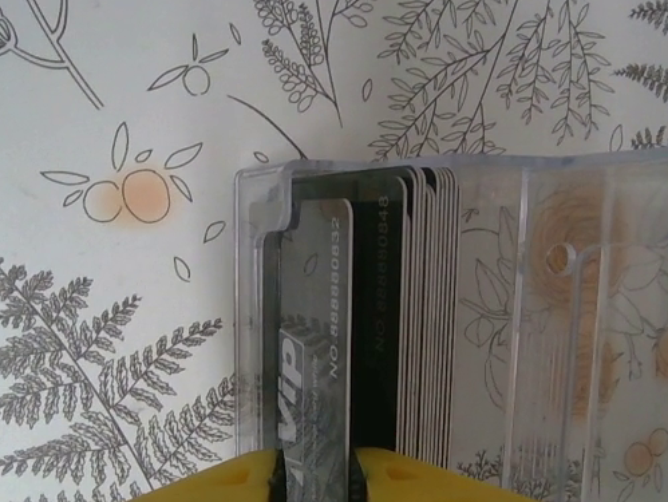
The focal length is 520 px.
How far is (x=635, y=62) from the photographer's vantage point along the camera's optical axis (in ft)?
0.550

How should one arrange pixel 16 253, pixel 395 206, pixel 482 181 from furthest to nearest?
pixel 482 181
pixel 16 253
pixel 395 206

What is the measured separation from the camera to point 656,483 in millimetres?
187

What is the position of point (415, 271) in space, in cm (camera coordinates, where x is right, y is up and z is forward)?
(1.4, -0.3, 8.8)

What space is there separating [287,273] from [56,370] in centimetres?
6.3

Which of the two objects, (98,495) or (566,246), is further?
(566,246)

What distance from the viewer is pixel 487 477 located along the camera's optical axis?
0.535ft

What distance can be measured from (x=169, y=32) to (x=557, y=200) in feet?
0.394

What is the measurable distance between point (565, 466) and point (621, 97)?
0.394ft

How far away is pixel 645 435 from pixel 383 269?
0.153 m

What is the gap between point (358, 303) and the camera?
3.45 inches

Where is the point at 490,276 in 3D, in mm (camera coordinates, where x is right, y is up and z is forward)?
(46, -8, 157)

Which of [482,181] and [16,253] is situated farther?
[482,181]

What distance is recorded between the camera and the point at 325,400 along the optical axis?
0.094 metres

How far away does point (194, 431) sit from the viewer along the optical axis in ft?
0.434

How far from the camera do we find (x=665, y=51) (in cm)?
17.1

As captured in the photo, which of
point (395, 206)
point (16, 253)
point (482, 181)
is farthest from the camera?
point (482, 181)

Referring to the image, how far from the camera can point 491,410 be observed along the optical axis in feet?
0.530

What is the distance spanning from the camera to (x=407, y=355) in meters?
0.089

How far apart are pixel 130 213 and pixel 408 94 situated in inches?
3.12

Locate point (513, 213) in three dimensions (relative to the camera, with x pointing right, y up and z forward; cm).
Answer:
(5.3, 1.1, 15.8)

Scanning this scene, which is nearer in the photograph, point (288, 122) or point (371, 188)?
point (371, 188)

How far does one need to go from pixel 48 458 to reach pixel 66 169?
7.0cm
